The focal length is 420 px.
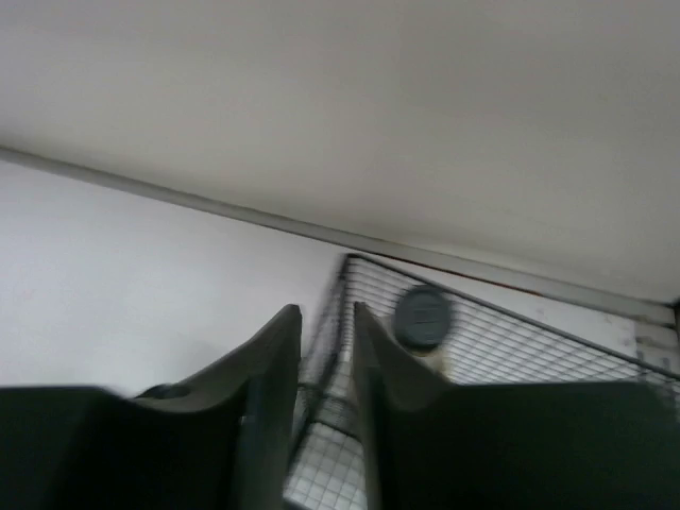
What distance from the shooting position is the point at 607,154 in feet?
1.172

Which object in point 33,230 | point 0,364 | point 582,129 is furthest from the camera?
point 33,230

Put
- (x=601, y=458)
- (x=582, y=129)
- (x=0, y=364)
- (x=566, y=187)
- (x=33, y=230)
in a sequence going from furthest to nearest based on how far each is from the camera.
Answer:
1. (x=33, y=230)
2. (x=0, y=364)
3. (x=566, y=187)
4. (x=582, y=129)
5. (x=601, y=458)

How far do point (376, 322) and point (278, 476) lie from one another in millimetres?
49

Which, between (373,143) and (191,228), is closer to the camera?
(373,143)

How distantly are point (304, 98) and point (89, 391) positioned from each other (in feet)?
1.291

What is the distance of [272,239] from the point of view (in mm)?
549

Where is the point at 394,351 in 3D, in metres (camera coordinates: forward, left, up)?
(0.098, -0.012, -0.022)

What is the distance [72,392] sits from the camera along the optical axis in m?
0.034

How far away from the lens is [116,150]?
55.0 cm

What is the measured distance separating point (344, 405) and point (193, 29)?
0.386 meters

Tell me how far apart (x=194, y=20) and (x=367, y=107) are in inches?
6.44

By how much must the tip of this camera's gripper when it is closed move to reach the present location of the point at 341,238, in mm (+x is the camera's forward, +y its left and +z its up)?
(406, -5, 45)

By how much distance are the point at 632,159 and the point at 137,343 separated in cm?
52.9

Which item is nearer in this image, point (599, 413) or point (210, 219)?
point (599, 413)

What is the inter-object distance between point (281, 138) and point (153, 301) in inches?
9.73

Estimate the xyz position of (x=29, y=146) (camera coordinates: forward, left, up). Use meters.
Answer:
(0.599, 0.452, 0.162)

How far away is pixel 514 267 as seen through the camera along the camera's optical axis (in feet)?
1.757

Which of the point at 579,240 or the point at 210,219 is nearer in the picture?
the point at 579,240

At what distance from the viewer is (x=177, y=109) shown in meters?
0.452

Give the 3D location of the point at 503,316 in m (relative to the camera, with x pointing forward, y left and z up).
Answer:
(0.506, -0.194, -0.070)

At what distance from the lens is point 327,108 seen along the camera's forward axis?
39.7cm

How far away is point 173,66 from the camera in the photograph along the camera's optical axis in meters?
0.401

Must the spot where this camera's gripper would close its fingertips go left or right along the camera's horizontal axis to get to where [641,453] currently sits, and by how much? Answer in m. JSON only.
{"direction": "right", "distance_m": 0.027}

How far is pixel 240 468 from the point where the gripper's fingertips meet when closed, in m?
0.092

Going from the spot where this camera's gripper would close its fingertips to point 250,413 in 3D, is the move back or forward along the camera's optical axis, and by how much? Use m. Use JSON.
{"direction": "back", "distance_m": 0.087}

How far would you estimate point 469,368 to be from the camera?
470 millimetres
